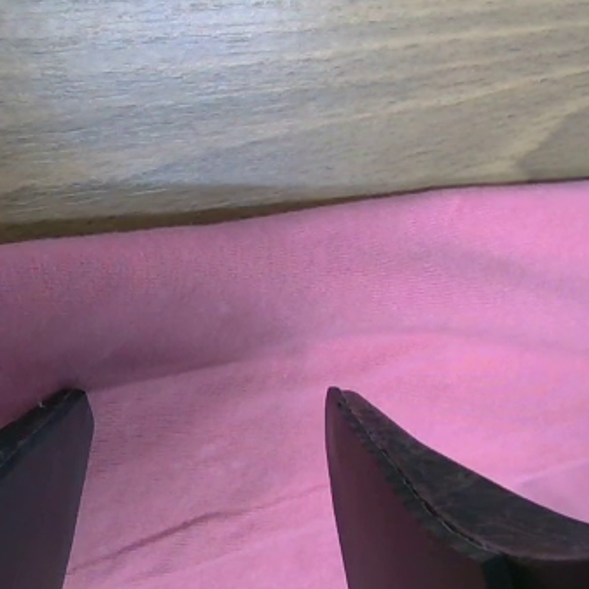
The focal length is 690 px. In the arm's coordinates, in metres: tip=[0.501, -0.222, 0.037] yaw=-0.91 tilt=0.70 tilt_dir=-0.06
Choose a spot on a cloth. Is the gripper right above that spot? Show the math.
Cloth: at (579, 338)
Going straight down, the gripper lands at: (173, 371)
Error right in the picture ~ 0.155 m
Error up in the picture ~ -0.023 m (measured in the arm's xy plane; from this camera angle, the point appears above the landing spot)
Picture right, in the arm's axes = (cos(yaw), sin(yaw)) = (cos(-0.91), sin(-0.91)) = (0.614, -0.790)
Picture up, in the arm's axes = (-sin(yaw), cos(yaw)) = (0.790, 0.614)
Move = error right * picture right + error up * picture up = 0.155 * (0.614, -0.790) + (-0.023) * (0.790, 0.614) = (0.077, -0.137) m
Target = tip + move = (0.501, -0.222) + (0.077, -0.137) = (0.578, -0.359) m
Length of the move = sqrt(0.077**2 + (-0.137)**2) = 0.157 m
Lined up (within 0.02 m)? 0.157 >= 0.02, so no
